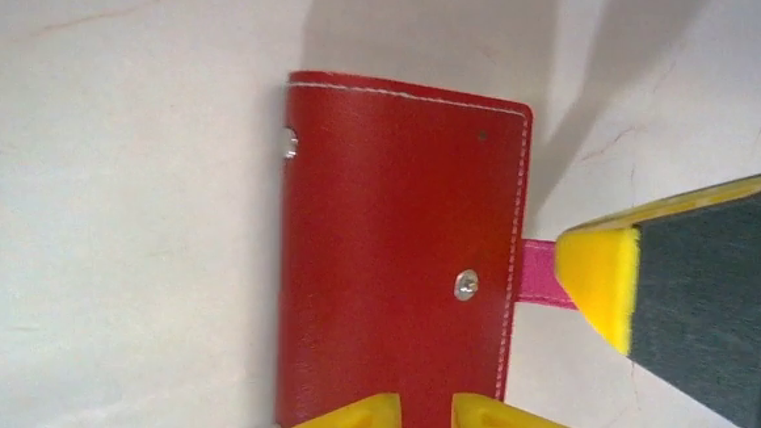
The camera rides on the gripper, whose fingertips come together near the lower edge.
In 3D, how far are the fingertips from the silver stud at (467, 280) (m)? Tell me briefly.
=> 0.058 m, roughly.
